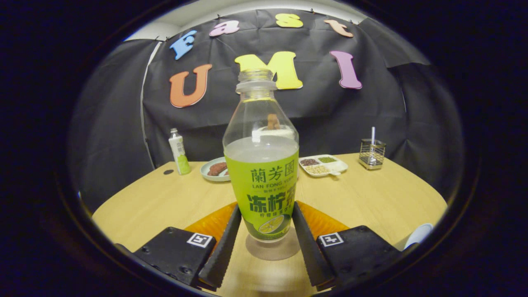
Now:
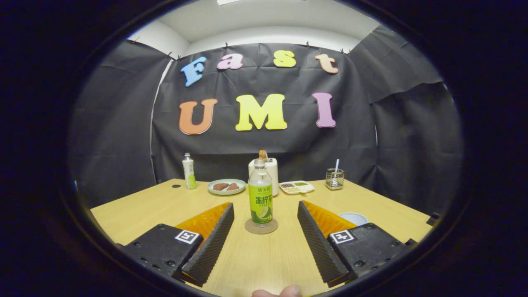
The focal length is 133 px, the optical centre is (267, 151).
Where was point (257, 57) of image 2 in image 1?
[256, 21]
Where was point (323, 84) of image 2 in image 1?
[340, 45]
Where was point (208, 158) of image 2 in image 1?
[206, 132]
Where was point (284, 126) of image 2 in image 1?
[299, 85]
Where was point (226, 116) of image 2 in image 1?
[223, 79]
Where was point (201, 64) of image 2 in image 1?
[191, 37]
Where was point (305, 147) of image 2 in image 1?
[328, 111]
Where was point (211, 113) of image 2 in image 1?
[206, 79]
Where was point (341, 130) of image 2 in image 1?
[368, 95]
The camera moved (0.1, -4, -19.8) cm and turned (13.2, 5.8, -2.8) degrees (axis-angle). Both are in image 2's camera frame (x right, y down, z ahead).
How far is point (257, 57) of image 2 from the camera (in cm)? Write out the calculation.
Match in image 1: (256, 21)
Lens distortion: too large to triangulate
Depth ≈ 84.1 cm
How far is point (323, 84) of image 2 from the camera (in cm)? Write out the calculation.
Match in image 1: (340, 45)
Lens distortion: too large to triangulate
Depth ≈ 87.2 cm
